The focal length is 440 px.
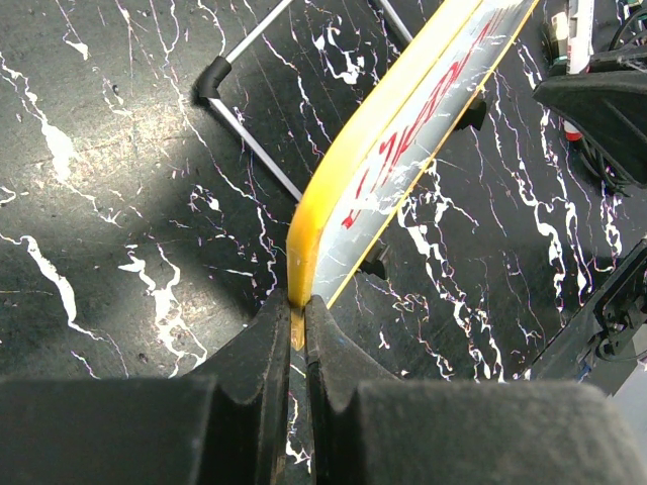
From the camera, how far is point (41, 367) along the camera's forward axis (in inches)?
8.35

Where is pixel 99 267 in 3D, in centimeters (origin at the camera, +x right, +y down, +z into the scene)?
(-11.9, 1.3, 22.5)

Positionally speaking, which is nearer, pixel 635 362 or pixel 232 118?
pixel 232 118

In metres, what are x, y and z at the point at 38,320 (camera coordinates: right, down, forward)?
(-0.143, 0.039, 0.211)

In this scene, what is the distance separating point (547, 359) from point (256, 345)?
17.10 inches

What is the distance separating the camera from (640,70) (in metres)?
0.229

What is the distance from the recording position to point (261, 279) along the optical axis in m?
0.275

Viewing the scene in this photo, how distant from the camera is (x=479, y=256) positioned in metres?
0.383

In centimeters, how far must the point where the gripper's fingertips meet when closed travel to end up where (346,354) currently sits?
6.2

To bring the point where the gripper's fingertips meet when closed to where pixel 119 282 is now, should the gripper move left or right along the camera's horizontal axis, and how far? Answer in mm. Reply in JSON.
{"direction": "left", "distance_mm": 101}

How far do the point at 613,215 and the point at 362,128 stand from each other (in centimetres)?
52.4

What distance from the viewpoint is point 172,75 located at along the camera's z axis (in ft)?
0.792

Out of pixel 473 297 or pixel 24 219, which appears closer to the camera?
pixel 24 219

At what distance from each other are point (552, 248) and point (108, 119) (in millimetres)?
407

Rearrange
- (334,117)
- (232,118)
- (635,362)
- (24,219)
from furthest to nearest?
(635,362)
(334,117)
(232,118)
(24,219)

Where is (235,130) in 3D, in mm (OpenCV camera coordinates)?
(-53, -67, 262)

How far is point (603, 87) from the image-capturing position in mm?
229

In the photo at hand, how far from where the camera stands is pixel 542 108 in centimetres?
42.1

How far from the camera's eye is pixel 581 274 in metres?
0.469

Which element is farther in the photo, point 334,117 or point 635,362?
point 635,362

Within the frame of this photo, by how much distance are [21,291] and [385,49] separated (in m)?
0.279

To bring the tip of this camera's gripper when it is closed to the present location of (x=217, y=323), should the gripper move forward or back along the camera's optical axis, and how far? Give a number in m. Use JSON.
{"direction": "forward", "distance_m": 0.111}

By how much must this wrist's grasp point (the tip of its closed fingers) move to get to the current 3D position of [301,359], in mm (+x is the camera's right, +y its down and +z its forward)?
(-5, 59, 143)

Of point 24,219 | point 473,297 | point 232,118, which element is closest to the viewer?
point 24,219

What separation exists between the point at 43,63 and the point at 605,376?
594 millimetres

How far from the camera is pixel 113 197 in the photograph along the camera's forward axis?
22.8 centimetres
